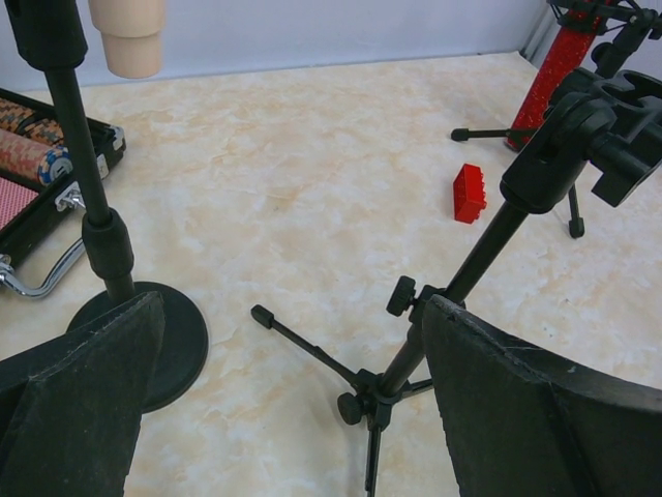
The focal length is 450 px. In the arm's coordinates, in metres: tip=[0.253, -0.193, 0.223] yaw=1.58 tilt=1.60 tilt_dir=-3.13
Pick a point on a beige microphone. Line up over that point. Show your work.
Beige microphone: at (133, 21)
Spot straight below the gripper: (250, 479)
Error right in the picture ≈ -0.069 m
Error up in the picture ≈ 0.104 m
Picture right, in the arm's axes = (cos(yaw), sin(yaw)) = (cos(1.58), sin(1.58)) = (-0.009, 1.000)
Picture up, in the arm's axes = (-sin(yaw), cos(yaw)) = (-1.000, -0.009)
Move = error right × picture right + error up × picture up = -0.069 × (-0.009, 1.000) + 0.104 × (-1.000, -0.009) = (-0.103, -0.070) m
Target = tip + move = (0.253, -0.193) + (-0.103, -0.070) = (0.150, -0.263) m
Length of the move = √((-0.103)² + (-0.070)²) = 0.125 m
Already lined up (within 0.02 m)? 0.125 ≥ 0.02, so no
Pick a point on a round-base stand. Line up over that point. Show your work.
Round-base stand: at (185, 337)
Spot straight below the gripper: (250, 479)
Error right in the picture ≈ -0.058 m
Error up in the picture ≈ 0.097 m
Picture right, in the arm's axes = (cos(yaw), sin(yaw)) = (cos(1.58), sin(1.58)) = (-0.009, 1.000)
Picture up, in the arm's axes = (-sin(yaw), cos(yaw)) = (-1.000, -0.009)
Move = error right × picture right + error up × picture up = -0.058 × (-0.009, 1.000) + 0.097 × (-1.000, -0.009) = (-0.096, -0.059) m
Target = tip + move = (0.253, -0.193) + (-0.096, -0.059) = (0.157, -0.252) m
Length of the move = √((-0.096)² + (-0.059)²) = 0.113 m
Already lined up (within 0.02 m)? 0.113 ≥ 0.02, so no
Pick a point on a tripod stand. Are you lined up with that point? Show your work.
Tripod stand: at (614, 116)
Spot straight below the gripper: (250, 479)
Error right in the picture ≈ 0.094 m
Error up in the picture ≈ 0.037 m
Picture right, in the arm's axes = (cos(yaw), sin(yaw)) = (cos(1.58), sin(1.58)) = (-0.009, 1.000)
Picture up, in the arm's axes = (-sin(yaw), cos(yaw)) = (-1.000, -0.009)
Move = error right × picture right + error up × picture up = 0.094 × (-0.009, 1.000) + 0.037 × (-1.000, -0.009) = (-0.038, 0.094) m
Target = tip + move = (0.253, -0.193) + (-0.038, 0.094) = (0.215, -0.099) m
Length of the move = √((-0.038)² + 0.094²) = 0.101 m
Lined up (within 0.02 m)? 0.101 ≥ 0.02, so no
